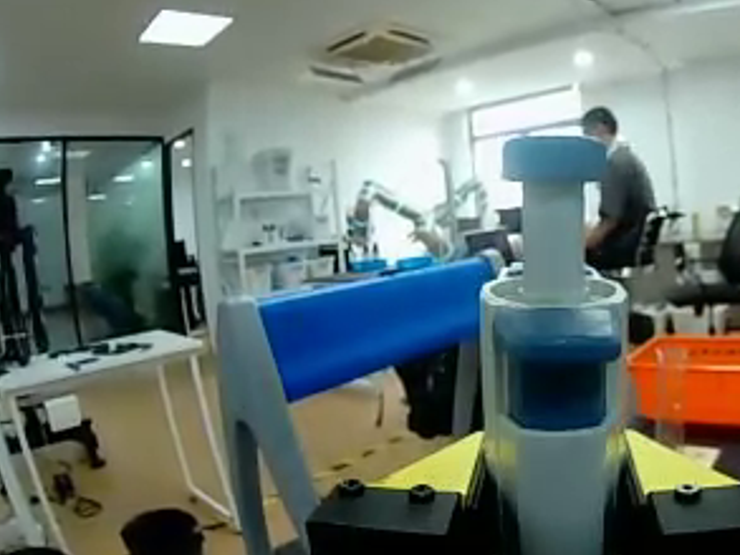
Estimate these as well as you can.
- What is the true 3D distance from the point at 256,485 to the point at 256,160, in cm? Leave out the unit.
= 487.6
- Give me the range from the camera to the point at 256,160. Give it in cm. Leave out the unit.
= 498.5
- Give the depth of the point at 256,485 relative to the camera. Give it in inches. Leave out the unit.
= 14.9
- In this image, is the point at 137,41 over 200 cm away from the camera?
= Yes.
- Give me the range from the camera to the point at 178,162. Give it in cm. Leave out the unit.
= 590.8
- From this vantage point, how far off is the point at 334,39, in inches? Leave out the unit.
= 162.3
